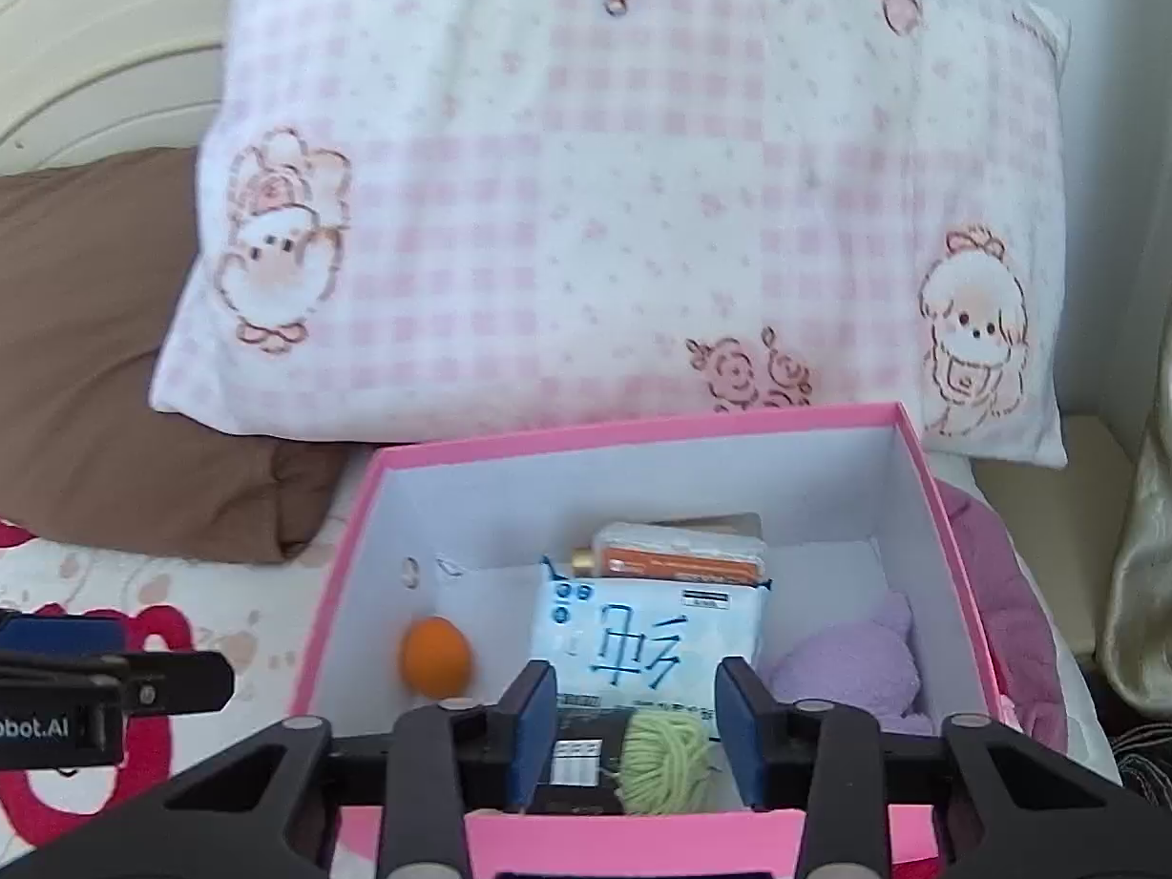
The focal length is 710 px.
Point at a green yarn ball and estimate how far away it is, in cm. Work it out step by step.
Pixel: (665, 760)
Edge pixels: (619, 763), (710, 763)
Size in pixels = 710 - 619 = 91 px
Actual size ≈ 3.7 cm
Distance = focal length · actual size / size in pixels = 710 · 3.7 / 91 = 28.9 cm
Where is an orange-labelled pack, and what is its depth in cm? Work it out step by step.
Pixel: (680, 559)
Edge pixels: (592, 548), (765, 559)
Size in pixels = √((765 - 592)² + (559 - 548)²) = 173 px
Actual size ≈ 8.8 cm
Distance = focal length · actual size / size in pixels = 710 · 8.8 / 173 = 36.1 cm
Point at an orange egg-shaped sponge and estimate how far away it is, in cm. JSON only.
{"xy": [436, 657], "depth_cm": 37.5}
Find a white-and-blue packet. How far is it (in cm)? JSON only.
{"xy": [651, 640], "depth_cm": 33.6}
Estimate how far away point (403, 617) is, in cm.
38.9
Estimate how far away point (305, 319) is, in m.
0.402
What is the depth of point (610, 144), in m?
0.404
